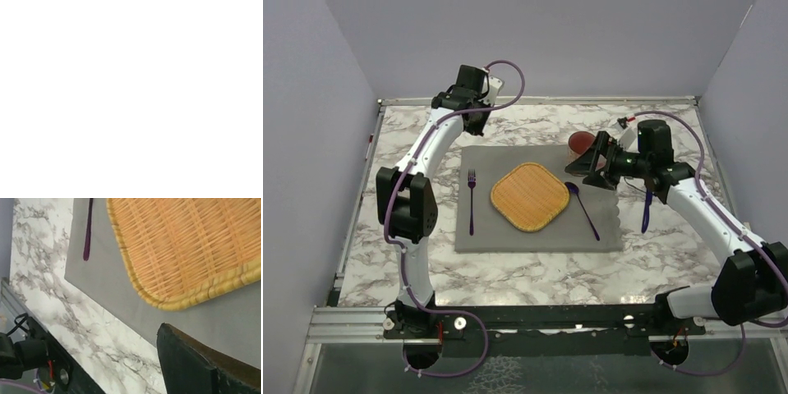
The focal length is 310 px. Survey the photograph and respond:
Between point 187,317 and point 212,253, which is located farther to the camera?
point 187,317

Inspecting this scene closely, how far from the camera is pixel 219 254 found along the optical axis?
30.1 centimetres

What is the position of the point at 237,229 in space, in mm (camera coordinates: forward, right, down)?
(288, 93, -59)

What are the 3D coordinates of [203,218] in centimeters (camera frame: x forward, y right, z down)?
(31.7, 7.0, -7.6)

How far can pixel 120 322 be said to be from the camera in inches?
17.83

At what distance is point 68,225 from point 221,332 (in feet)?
1.074

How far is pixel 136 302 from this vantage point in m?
0.396

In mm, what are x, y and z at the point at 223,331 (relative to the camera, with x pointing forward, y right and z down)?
(317, 88, 34)

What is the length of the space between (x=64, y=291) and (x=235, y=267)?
353mm

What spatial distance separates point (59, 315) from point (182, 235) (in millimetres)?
336

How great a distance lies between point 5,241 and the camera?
0.765m

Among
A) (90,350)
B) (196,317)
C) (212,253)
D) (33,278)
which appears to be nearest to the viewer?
(212,253)

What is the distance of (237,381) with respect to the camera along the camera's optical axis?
0.268 feet

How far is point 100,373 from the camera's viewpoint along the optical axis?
503 mm

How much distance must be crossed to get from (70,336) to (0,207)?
395 mm

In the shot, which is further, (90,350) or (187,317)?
(90,350)

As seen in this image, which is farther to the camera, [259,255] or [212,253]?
[212,253]

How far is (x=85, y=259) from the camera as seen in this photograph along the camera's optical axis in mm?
485

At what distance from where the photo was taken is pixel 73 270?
525 millimetres

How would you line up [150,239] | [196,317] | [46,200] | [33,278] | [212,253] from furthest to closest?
1. [33,278]
2. [46,200]
3. [150,239]
4. [196,317]
5. [212,253]

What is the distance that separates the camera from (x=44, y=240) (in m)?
0.600

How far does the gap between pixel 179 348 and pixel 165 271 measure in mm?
239

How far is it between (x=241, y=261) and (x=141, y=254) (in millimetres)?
123
